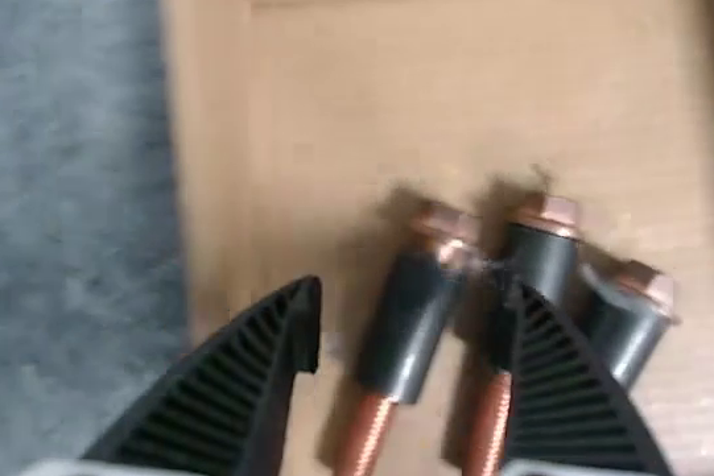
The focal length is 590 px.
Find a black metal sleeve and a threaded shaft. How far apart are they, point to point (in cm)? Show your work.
Black metal sleeve: pixel (422, 290), depth ≈ 14.3 cm
Threaded shaft: pixel (375, 409), depth ≈ 14.7 cm
Offset in the image plane ≈ 3.2 cm
Depth offset = 14.7 - 14.3 = 0.4 cm
Straight-line distance = sqrt(offset in the image plane^2 + depth offset^2) = sqrt(3.2^2 + 0.4^2) = 3.2 cm
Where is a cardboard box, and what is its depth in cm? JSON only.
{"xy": [375, 46], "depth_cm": 16.5}
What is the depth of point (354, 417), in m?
0.152
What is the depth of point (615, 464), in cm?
7.9
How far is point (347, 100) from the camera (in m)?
0.163
